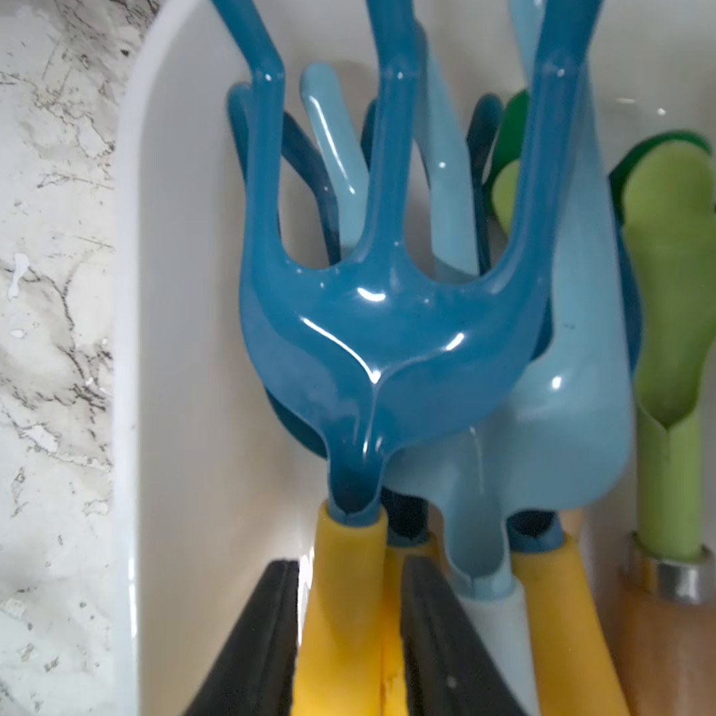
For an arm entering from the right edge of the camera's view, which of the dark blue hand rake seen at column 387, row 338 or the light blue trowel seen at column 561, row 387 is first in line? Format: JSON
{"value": "the light blue trowel"}

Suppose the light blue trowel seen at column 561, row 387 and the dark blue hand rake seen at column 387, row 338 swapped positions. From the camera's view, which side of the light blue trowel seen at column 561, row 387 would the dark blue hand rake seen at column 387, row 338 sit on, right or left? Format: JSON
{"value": "right"}

